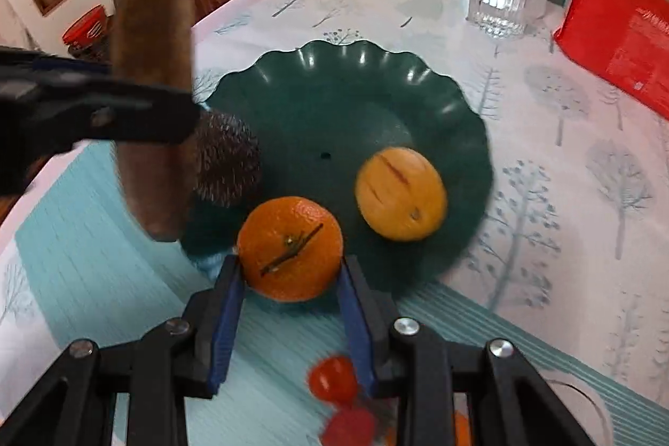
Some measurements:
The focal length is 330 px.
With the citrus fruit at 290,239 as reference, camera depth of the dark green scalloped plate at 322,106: farther.
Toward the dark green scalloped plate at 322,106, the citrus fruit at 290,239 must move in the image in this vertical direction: up.
